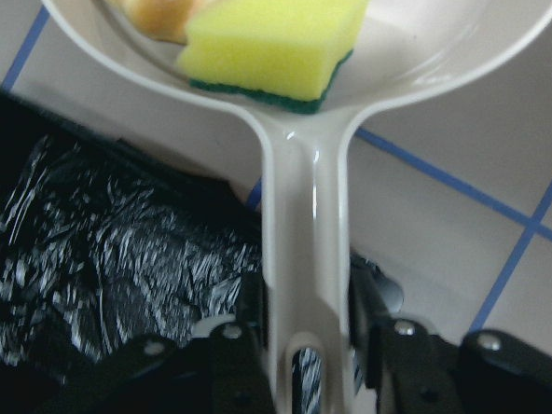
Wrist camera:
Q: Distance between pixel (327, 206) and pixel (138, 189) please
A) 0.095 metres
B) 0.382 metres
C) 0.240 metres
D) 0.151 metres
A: C) 0.240 metres
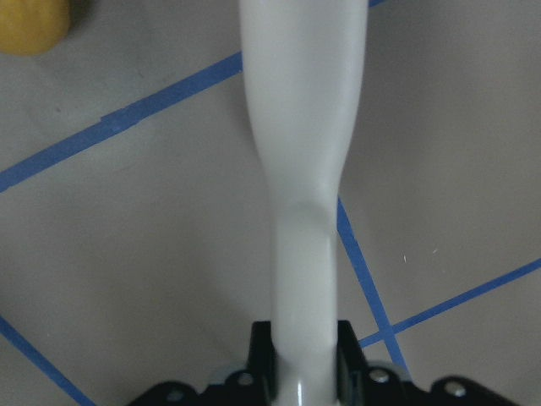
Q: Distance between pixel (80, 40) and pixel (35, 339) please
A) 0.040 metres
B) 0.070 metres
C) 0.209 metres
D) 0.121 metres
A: C) 0.209 metres
